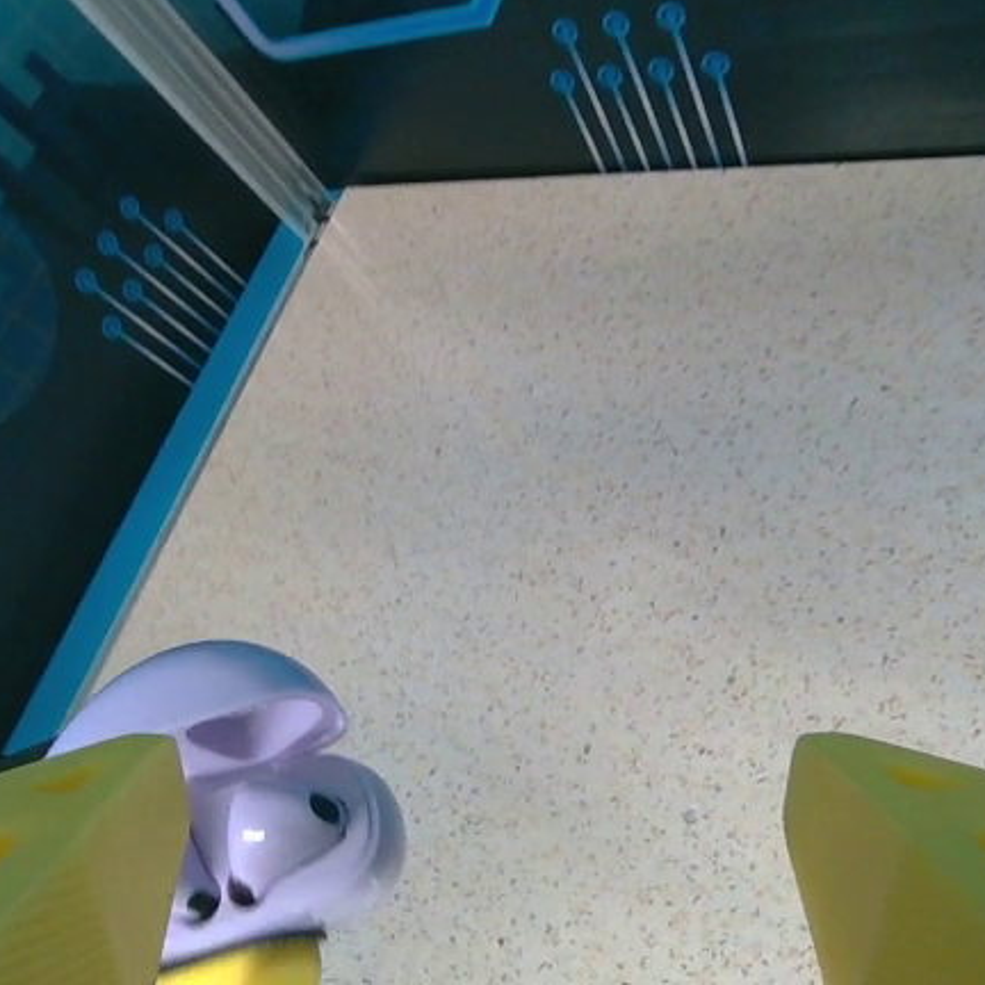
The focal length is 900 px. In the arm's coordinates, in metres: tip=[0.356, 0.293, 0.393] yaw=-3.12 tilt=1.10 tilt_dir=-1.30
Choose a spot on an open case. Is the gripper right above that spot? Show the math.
Open case: pixel (258, 808)
Spot straight below the gripper: (879, 964)
Gap right in the image ≈ -0.042 m
Gap up in the image ≈ 0.004 m
Image right, in the arm's axes = (cos(yaw), sin(yaw)) = (cos(-3.12), sin(-3.12)) = (-1.000, -0.022)
Image up, in the arm's axes = (-sin(yaw), cos(yaw)) = (0.022, -1.000)
Move = gap right · image right + gap up · image up = -0.042 · (-1.000, -0.022) + 0.004 · (0.022, -1.000) = (0.042, -0.003) m
New position = tip + move = (0.356, 0.293) + (0.042, -0.003) = (0.398, 0.290) m
Length of the move = √(0.042² + (-0.003)²) = 0.042 m
Lined up (within 0.02 m)? 0.042 ≥ 0.02, so no
